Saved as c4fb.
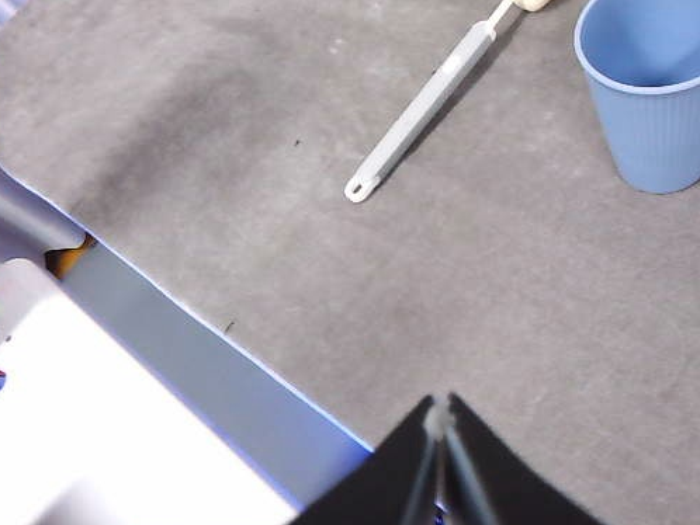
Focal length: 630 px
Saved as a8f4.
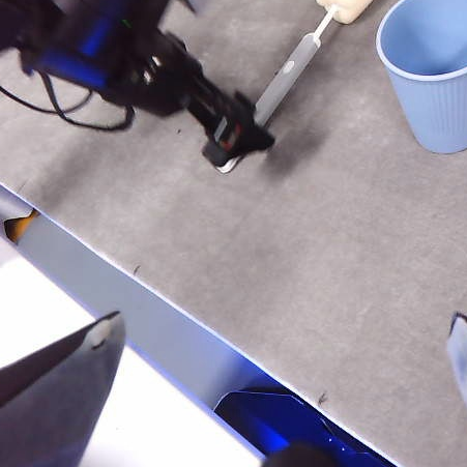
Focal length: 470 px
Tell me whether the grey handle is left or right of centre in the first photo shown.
right
